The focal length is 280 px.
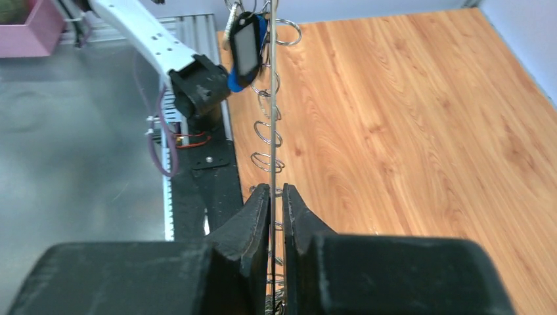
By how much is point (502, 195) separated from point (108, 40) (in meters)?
0.872

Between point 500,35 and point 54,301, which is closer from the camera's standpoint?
point 54,301

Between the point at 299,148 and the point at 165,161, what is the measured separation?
0.245 m

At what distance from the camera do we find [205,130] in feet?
1.689

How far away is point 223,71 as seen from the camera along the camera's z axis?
0.438 meters

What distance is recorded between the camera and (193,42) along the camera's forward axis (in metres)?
0.635

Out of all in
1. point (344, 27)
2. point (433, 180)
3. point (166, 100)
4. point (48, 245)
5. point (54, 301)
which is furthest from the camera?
point (344, 27)

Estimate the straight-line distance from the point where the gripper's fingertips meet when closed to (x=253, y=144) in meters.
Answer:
0.389

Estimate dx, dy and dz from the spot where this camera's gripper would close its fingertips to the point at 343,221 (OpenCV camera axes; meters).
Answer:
(0.122, 0.094, 0.330)

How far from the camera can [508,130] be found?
58.3cm

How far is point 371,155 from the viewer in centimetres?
53.8

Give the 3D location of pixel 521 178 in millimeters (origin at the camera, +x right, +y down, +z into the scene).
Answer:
(471, 44, 535)

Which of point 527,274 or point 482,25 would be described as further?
point 482,25

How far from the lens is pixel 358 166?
0.526 m

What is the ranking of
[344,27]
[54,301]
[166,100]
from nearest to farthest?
[54,301] < [166,100] < [344,27]

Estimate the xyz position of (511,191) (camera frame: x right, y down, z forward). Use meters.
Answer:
(0.440, 0.067, 0.521)

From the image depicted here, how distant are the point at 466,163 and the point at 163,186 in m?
0.569

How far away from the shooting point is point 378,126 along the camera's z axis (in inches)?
22.35

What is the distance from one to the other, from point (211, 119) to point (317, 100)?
22.6 centimetres

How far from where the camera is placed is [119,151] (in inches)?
20.08

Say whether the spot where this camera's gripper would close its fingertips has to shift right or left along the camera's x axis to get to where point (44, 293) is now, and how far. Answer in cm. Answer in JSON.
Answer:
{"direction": "left", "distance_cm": 2.0}

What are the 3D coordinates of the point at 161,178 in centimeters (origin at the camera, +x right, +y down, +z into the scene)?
(-19.9, 3.9, 49.2)

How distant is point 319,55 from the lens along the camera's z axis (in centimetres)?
64.5

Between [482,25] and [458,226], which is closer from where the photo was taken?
[458,226]

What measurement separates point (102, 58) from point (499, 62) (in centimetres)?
91.4

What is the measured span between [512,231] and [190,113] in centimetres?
58.0

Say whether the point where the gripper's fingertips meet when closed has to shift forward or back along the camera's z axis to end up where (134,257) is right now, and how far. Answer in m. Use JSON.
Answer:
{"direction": "back", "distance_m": 0.116}
